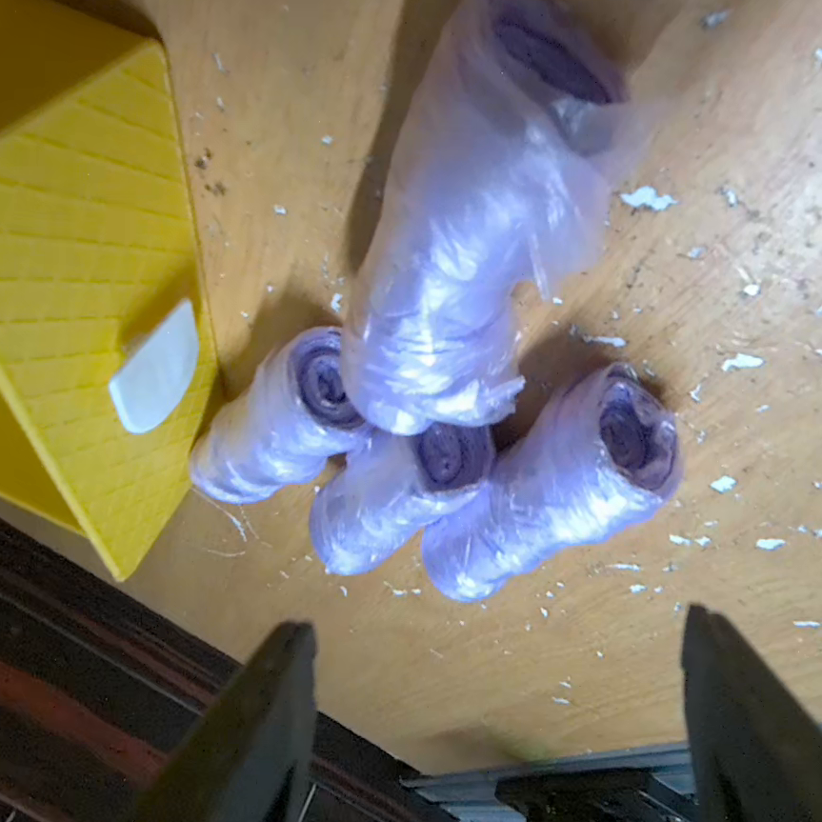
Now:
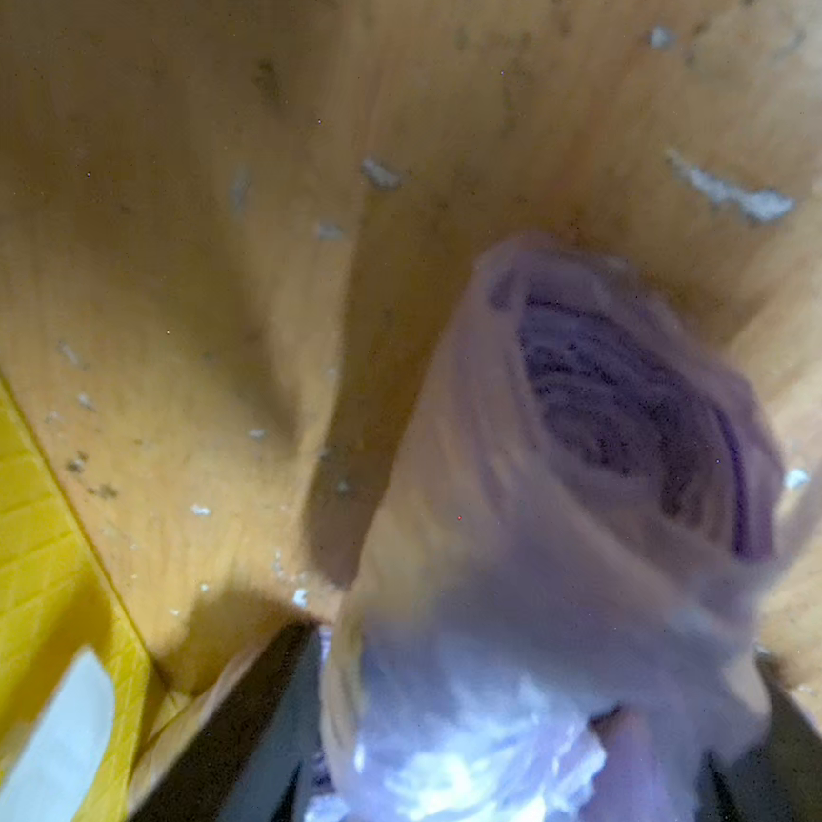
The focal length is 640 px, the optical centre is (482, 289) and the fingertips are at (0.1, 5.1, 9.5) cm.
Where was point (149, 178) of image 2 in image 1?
out of view
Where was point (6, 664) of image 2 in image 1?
[141, 286]
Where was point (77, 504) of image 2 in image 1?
[196, 198]
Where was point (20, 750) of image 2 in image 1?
[138, 347]
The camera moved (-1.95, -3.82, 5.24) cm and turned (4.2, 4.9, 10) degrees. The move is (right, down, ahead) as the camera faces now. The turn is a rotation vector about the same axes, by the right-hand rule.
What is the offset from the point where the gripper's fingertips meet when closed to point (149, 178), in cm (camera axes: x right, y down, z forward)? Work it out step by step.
In image 1: out of view, so can't triangulate
Depth ≈ 7.9 cm
Right of the camera = (x − centre x) × depth / focal length = (149 − 482) × 7.9 / 640 = -4.1 cm
Down from the camera = (y − centre y) × depth / focal length = (178 − 289) × 7.9 / 640 = -1.4 cm
From the fingertips = (right, down, depth) − fingertips = (-4.1, -1.4, 7.9) − (0.1, 5.1, 9.5) = (-4.2, -6.5, -1.6) cm
Between the fingers? no
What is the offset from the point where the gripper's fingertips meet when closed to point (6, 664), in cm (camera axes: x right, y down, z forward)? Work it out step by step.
In image 1: (141, 286)
Lens distortion: small, but non-square pixels can throw off triangulation
Depth ≈ 12.9 cm
Right of the camera ≈ -9.7 cm
Down from the camera ≈ 7.1 cm
From the fingertips = (right, down, depth) − fingertips = (-9.7, 7.1, 12.9) − (0.1, 5.1, 9.5) = (-9.8, 2.0, 3.4) cm
Between the fingers? no
